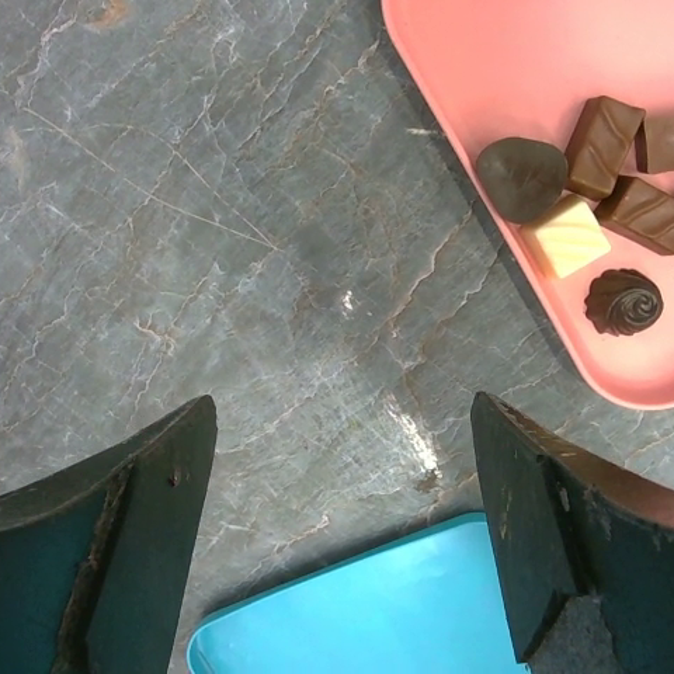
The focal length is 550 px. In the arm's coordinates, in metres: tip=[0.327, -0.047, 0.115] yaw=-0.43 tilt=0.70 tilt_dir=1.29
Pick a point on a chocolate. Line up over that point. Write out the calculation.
Chocolate: at (520, 172)
Going straight down, the gripper lands at: (373, 337)
Error right in the image ≈ 0.057 m
Error up in the image ≈ 0.069 m
Image right, in the arm's axes = (cos(yaw), sin(yaw)) = (cos(-0.43), sin(-0.43)) = (0.909, -0.417)
Image up, in the arm's axes = (-sin(yaw), cos(yaw)) = (0.417, 0.909)
Move = error right × image right + error up × image up = 0.057 × (0.909, -0.417) + 0.069 × (0.417, 0.909) = (0.081, 0.039) m
New position = tip + move = (0.327, -0.047) + (0.081, 0.039) = (0.408, -0.008) m
Distance to move = √(0.081² + 0.039²) = 0.090 m
Already lined up (within 0.02 m)? 0.090 ≥ 0.02, so no
